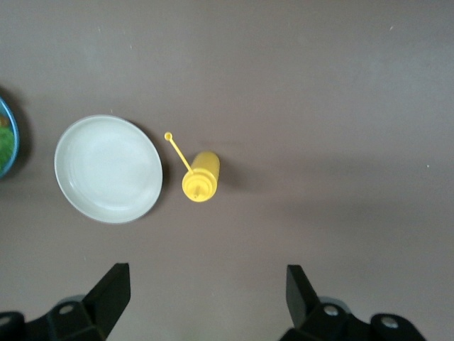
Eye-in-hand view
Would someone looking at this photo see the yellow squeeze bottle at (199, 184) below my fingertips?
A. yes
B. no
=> B.
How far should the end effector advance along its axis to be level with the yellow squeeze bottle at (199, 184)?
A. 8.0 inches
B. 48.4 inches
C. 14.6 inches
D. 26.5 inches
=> A.
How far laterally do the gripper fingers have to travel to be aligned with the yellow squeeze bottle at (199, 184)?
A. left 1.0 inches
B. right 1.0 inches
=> A.
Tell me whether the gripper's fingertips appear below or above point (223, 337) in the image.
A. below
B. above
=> B.
